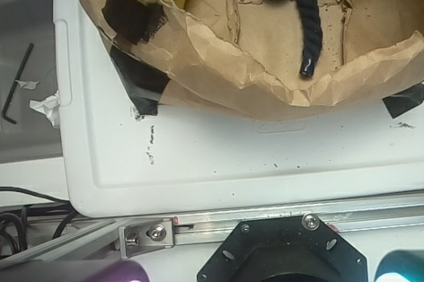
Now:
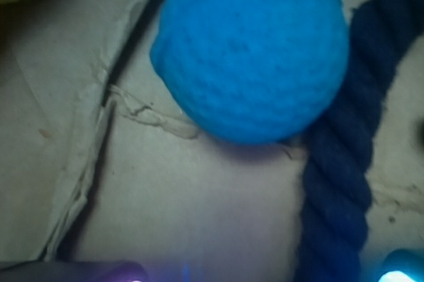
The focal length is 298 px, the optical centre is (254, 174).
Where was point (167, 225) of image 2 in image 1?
[261, 31]
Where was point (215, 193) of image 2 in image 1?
[273, 17]
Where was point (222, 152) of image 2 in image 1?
[272, 5]
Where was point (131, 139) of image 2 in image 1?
[244, 9]
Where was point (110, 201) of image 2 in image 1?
[242, 29]
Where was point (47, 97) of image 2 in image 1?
[213, 5]
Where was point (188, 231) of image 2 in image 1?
[268, 31]
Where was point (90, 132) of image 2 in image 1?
[232, 10]
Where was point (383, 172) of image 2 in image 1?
out of view
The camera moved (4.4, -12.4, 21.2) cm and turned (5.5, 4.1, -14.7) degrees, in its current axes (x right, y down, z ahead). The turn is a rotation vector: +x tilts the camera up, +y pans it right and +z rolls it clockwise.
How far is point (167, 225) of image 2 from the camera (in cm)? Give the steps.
Match in image 1: (261, 31)
Lens distortion: small
With the camera's turn undone = (261, 31) rotated by (-5.5, -4.1, 14.7) degrees = (271, 68)
Disparity in y = 68 - 225 = -157 px
Pixels from centre = 68 - 174 = -106 px
Depth = (focal length * move down - pixels from centre * move ahead) / disparity = (298 * (-12.4) - (-106) * 21.2) / (-157) = (-3695.2 - (-2247.2)) / (-157) = -1448 / (-157) = 9.2 cm
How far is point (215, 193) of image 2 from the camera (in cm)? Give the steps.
Match in image 1: (273, 17)
Lens distortion: small
With the camera's turn undone = (273, 17) rotated by (-5.5, -4.1, 14.7) degrees = (285, 59)
Disparity in y = 59 - 193 = -134 px
Pixels from centre = 59 - 174 = -115 px
Depth = (focal length * move down - pixels from centre * move ahead) / disparity = (298 * (-12.4) - (-115) * 21.2) / (-134) = (-3695.2 - (-2438)) / (-134) = -1257.2 / (-134) = 9.4 cm
